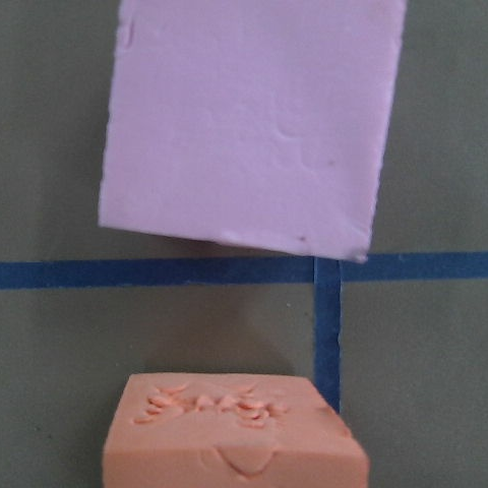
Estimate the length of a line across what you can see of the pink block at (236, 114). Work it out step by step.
True size ≈ 6.2 cm
Opposite edges: (111, 100), (387, 131)
Size in the image = √((387 - 111)² + (131 - 100)²) = 278 px
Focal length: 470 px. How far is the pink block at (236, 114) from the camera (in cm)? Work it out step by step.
Depth = focal length × true size / size in the image = 470 × 6.2 / 278 = 10.5 cm
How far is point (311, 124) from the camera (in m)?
0.10
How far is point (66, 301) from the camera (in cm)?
16.7
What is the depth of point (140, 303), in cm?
16.7
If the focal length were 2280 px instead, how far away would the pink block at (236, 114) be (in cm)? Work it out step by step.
Depth = focal length × true size / size in the image = 2280 × 6.2 / 278 = 50.8 cm
